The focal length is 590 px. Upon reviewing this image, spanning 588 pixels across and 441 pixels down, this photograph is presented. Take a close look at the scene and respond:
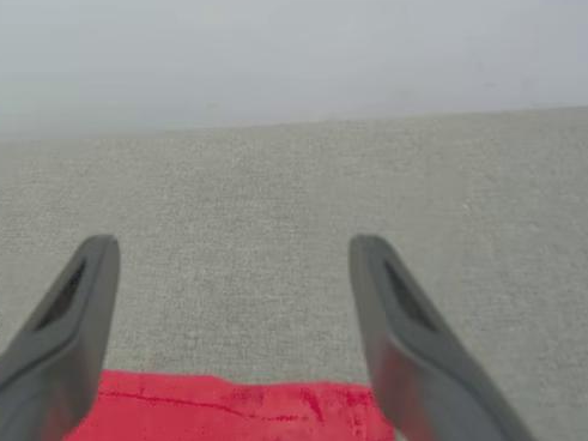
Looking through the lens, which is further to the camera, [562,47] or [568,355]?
[562,47]

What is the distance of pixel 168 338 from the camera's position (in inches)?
11.34

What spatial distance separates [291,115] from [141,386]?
419 mm

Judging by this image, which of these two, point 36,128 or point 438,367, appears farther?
point 36,128

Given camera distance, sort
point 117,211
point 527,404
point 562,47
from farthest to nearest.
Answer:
point 562,47
point 117,211
point 527,404

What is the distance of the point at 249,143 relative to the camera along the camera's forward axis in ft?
1.46

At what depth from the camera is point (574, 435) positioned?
0.24m

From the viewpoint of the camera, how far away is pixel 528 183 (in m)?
0.37

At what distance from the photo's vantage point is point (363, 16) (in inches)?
22.12

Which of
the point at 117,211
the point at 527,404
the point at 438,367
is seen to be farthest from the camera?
the point at 117,211

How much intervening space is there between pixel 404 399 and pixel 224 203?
0.30 meters

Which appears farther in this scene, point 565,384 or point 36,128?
point 36,128

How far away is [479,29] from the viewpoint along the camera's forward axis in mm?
566

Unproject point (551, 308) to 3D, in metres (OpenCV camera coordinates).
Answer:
(0.122, 0.042, 0.293)

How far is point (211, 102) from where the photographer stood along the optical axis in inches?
24.49

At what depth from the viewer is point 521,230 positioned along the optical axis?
33.7 cm

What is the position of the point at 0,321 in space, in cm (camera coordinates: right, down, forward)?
(-15.9, 5.5, 30.2)

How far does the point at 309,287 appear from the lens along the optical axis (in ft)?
1.02

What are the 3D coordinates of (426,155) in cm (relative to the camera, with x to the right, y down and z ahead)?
(8.9, -4.4, 40.7)

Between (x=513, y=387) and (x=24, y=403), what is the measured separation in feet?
0.77

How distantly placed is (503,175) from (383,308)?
12.49 inches

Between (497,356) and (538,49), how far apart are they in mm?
402

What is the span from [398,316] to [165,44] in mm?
552
